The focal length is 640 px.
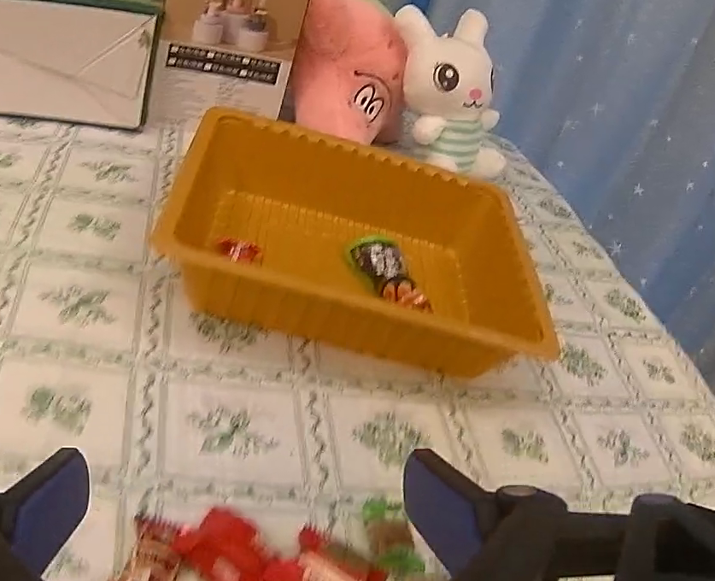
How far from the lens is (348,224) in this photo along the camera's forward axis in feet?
1.792

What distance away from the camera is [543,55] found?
2.790ft

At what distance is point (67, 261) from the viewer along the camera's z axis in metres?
0.404

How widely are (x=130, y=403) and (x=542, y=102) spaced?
0.781 meters

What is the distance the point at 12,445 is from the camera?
28.7 cm

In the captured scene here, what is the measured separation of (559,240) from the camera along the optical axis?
671mm

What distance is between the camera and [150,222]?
46.7 centimetres

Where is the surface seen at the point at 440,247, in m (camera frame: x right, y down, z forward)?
(0.074, -0.038, 0.566)

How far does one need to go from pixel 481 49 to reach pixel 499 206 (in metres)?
0.208

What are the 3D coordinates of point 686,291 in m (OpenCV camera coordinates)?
(0.640, -0.001, 1.116)

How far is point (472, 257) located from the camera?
1.773ft

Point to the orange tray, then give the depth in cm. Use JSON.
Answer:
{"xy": [507, 339], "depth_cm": 39.6}

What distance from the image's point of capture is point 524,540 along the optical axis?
3.34 inches

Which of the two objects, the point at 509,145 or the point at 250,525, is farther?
the point at 509,145

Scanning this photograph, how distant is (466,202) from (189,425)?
319mm

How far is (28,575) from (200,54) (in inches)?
22.33

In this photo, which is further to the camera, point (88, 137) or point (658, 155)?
point (658, 155)

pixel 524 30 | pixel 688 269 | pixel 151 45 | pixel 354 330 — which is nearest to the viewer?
pixel 354 330
